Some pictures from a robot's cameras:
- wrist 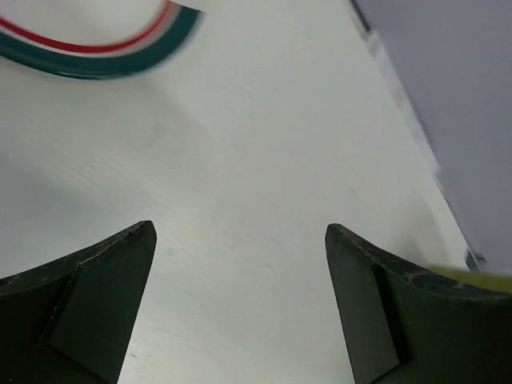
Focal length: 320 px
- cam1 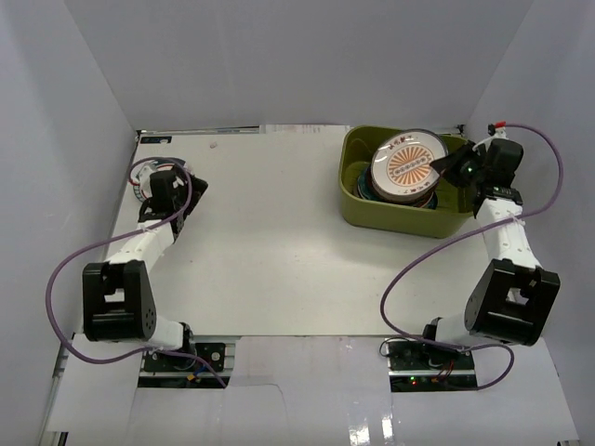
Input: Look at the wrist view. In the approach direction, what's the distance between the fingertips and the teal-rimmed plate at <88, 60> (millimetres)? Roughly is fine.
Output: Something like 107 millimeters.
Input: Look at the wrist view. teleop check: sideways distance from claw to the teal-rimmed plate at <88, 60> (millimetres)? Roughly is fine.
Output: Close to 97 millimeters left.
